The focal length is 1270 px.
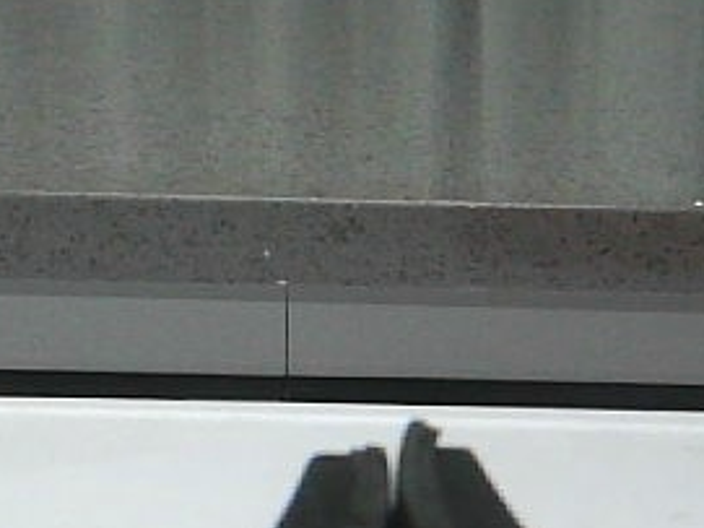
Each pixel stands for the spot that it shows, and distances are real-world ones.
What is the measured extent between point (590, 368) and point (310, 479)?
0.484 metres

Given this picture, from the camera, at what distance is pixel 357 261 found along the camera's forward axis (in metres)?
0.556

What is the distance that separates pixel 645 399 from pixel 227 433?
193 millimetres

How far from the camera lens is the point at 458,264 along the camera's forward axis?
0.554 metres

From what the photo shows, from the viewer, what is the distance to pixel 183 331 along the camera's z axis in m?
0.582

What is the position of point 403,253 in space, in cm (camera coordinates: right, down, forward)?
(2.3, -0.5, 55.4)

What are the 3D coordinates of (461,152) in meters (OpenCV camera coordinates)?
(0.053, -0.054, 0.617)

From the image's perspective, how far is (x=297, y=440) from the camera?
0.551 metres

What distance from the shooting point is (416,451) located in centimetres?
12.0

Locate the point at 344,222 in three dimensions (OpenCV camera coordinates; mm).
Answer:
(-3, -18, 549)

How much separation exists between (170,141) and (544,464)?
0.794ft

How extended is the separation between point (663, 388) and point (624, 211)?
9.7 cm

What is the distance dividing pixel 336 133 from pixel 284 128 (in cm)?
2.9

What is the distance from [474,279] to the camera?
0.557 metres

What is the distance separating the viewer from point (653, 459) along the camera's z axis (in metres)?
0.537

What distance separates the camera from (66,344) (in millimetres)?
587

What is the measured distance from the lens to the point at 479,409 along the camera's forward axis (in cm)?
57.6

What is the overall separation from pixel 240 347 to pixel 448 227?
0.113 m
